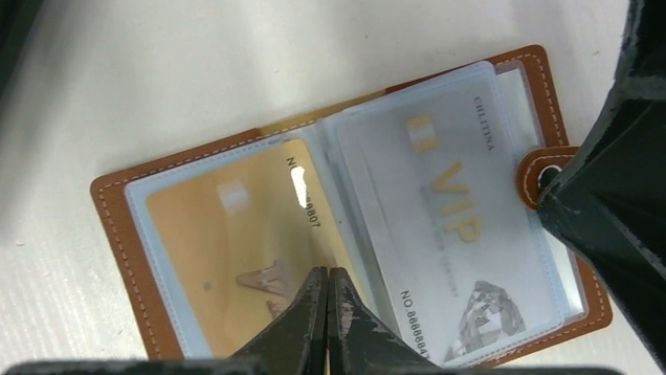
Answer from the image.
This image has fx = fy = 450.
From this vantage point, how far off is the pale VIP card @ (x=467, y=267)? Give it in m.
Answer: about 0.152 m
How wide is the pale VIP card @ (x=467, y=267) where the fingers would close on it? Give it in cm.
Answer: about 5.2 cm
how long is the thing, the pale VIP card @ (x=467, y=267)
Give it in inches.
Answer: about 3.7 in
